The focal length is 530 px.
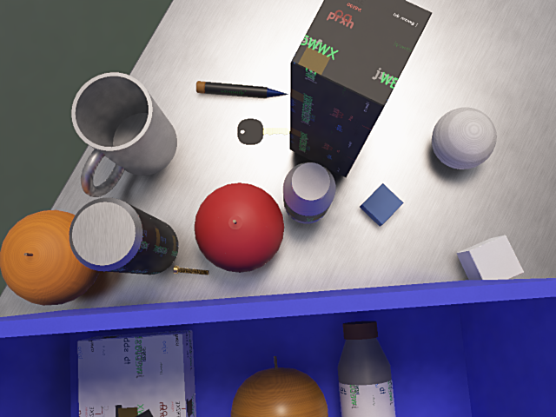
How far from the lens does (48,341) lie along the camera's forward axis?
447 mm

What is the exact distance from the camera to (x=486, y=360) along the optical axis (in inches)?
16.80

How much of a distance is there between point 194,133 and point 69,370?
251mm

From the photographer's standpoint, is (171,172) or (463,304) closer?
(463,304)

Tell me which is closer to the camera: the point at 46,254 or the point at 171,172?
the point at 46,254

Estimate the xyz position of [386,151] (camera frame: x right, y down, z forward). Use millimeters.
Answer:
(106, -56, 514)

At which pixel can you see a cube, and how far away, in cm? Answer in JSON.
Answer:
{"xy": [490, 260], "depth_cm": 46.1}

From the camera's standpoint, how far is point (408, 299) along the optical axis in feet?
0.91

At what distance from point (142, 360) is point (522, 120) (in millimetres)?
422

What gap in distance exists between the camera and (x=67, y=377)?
1.571ft

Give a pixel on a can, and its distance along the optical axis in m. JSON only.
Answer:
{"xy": [122, 238], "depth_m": 0.371}

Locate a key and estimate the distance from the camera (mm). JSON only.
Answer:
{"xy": [255, 131], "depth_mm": 516}

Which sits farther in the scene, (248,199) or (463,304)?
(463,304)

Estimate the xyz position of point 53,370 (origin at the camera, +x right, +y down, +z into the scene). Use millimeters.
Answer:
(-193, 139, 452)

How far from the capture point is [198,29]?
53.6cm

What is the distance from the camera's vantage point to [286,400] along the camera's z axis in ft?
1.33

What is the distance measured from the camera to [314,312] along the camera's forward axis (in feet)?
0.91

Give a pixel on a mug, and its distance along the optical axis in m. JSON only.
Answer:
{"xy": [116, 123], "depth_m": 0.512}

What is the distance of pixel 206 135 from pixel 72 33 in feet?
1.65

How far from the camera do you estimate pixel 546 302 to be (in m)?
0.32

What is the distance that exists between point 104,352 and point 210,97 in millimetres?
259
